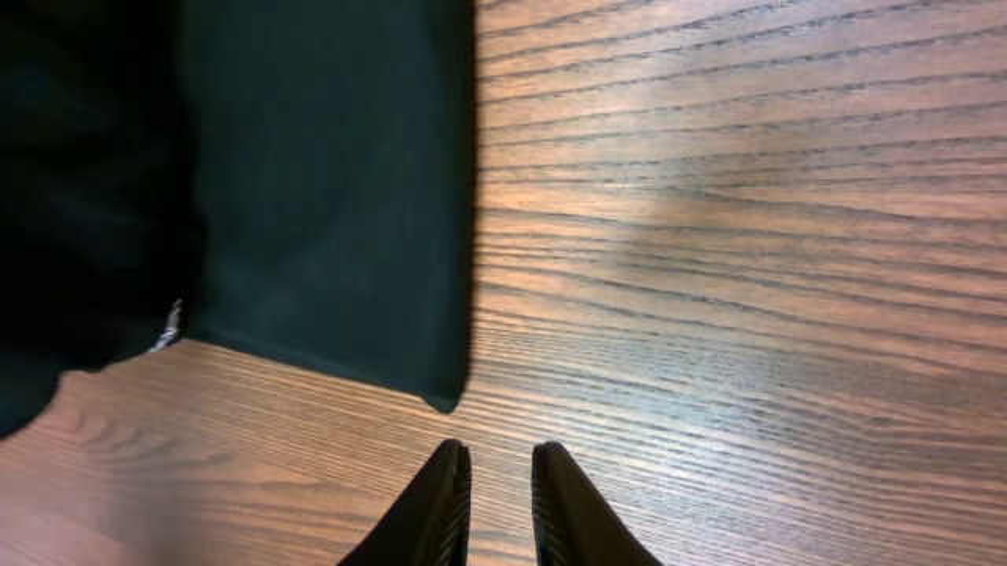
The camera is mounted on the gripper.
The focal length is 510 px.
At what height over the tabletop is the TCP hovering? Approximately 10.3 cm.
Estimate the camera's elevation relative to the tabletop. Approximately 17.6 cm.
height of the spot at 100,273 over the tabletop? Approximately 4.6 cm.
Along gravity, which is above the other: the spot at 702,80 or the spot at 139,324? The spot at 139,324.
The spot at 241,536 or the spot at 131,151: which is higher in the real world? The spot at 131,151.
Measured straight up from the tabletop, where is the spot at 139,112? Approximately 1.9 cm.
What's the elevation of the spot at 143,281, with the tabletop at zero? Approximately 2.9 cm.
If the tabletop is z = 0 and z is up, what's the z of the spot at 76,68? Approximately 3.8 cm.
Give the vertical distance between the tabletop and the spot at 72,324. Approximately 6.2 cm.
